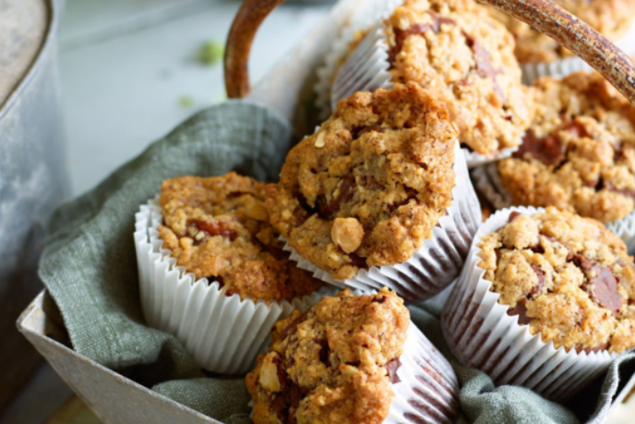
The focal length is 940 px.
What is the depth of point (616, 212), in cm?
32.7
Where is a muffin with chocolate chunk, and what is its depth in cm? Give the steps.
Position in the image: (379, 195)
Endpoints: (360, 288), (401, 84)
Size in the image = sqrt((401 - 360)^2 + (288 - 84)^2) = 208 px
Physical size: about 6.4 cm
Depth = focal length * physical size / size in the image = 940 * 6.4 / 208 = 28.9 cm
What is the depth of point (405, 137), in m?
0.29
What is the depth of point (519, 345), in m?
0.29
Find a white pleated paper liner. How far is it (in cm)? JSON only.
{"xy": [620, 227], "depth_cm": 33.2}
